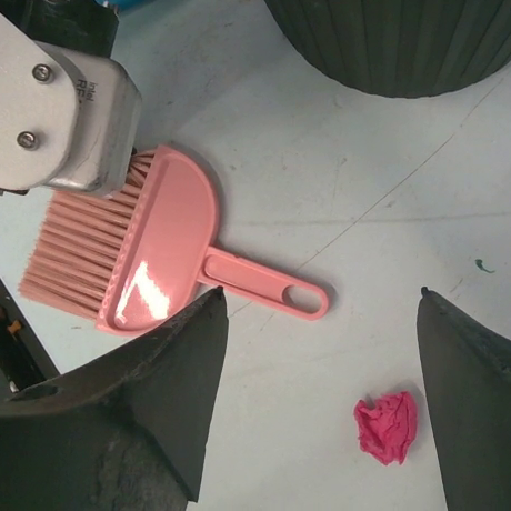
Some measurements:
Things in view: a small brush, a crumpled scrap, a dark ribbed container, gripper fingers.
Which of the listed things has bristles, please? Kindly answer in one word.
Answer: Brush
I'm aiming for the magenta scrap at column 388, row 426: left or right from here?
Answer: Right.
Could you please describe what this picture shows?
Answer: A robot gripper's view of a scuffed, pale surface, with a small hand brush, a crumpled scrap and part of a dark ribbed container in sight.
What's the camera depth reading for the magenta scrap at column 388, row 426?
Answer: Roughly 10 inches.
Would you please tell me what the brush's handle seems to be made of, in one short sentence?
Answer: It seems to be made of plastic.
